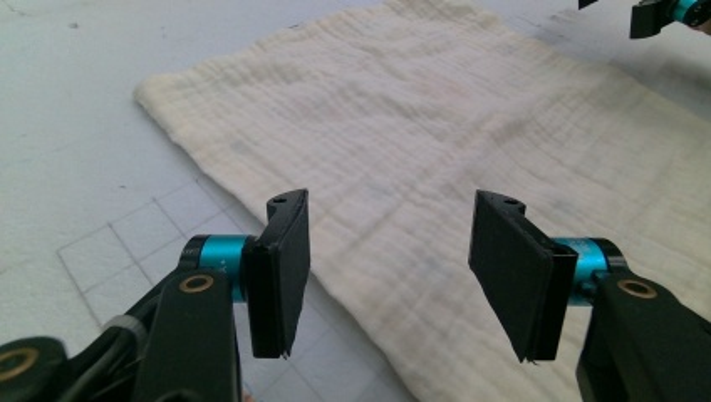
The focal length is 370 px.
Input: how about the point at (103, 161), is it farther than 0.1m from the camera
Format: JSON
Output: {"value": true}
Input: Tell me how far into the scene the point at (431, 327) sits, measured from the camera. Report lengths in meters. Format: JSON
Output: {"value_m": 0.142}
Input: distance camera the point at (51, 193)
Report lengths in meters. Format: JSON
Output: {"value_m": 0.158}
Input: For this image, determine the depth of the point at (301, 195). Report lengths in meters. Format: JSON
Output: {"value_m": 0.103}
Input: Is the point at (596, 337) more in the foreground than the point at (451, 327)? Format: JSON
Output: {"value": true}
